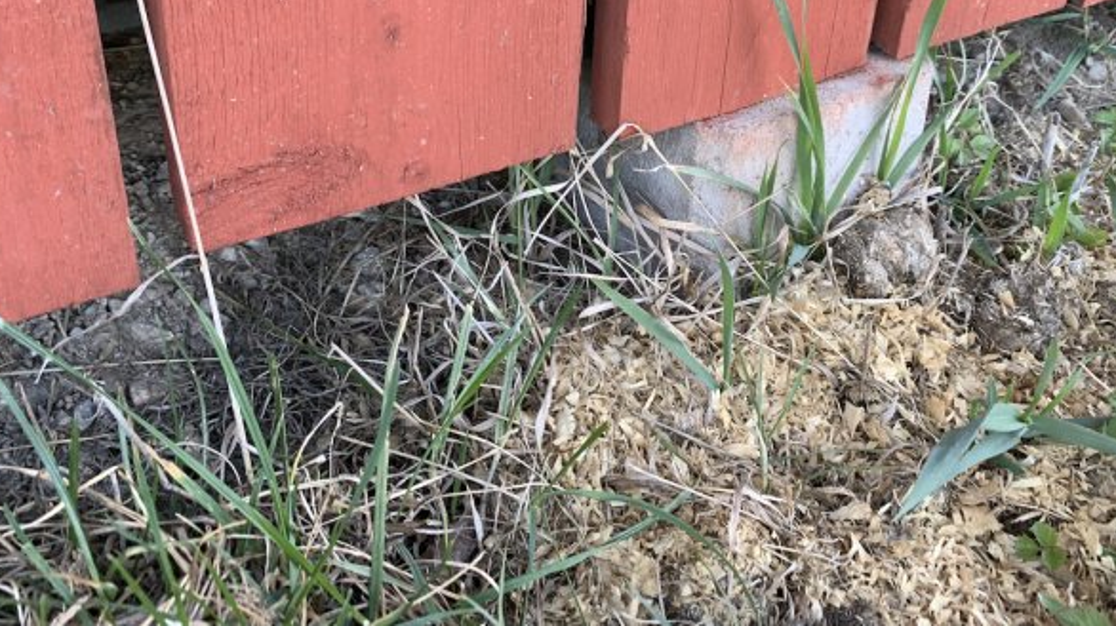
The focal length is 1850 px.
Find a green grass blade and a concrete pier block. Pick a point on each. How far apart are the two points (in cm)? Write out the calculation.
Green grass blade: pixel (383, 476), depth: about 64.1 cm
Concrete pier block: pixel (755, 149), depth: about 78.6 cm
Offset in the image plane: about 18.3 cm
Depth offset = 78.6 - 64.1 = 14.5 cm
Straight-line distance = sqrt(offset in the image plane^2 + depth offset^2) = sqrt(18.3^2 + 14.5^2) = 23.3 cm
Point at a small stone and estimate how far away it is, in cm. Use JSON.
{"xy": [886, 252], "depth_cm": 79.1}
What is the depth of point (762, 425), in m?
0.716
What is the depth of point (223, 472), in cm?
67.2
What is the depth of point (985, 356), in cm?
76.5
